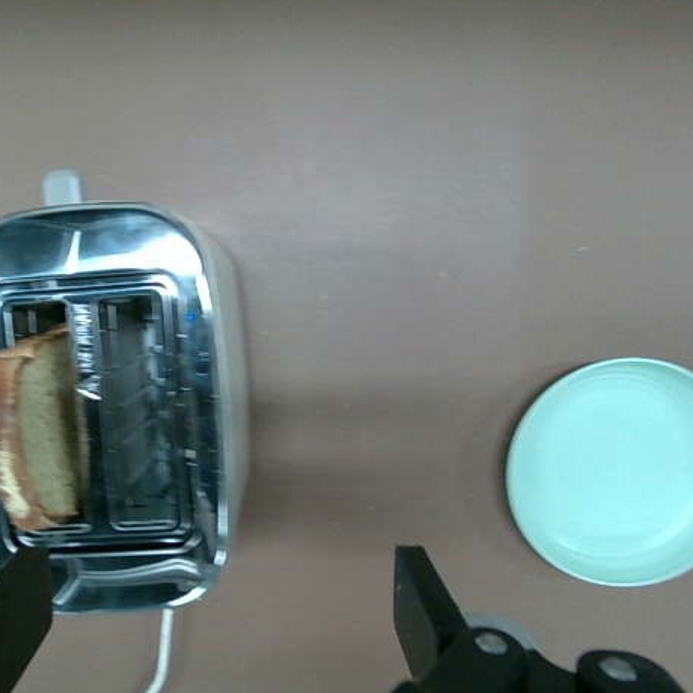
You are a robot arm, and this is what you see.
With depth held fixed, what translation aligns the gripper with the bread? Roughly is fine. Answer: 0.11 m left, 0.01 m up
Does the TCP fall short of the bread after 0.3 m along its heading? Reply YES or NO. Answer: NO
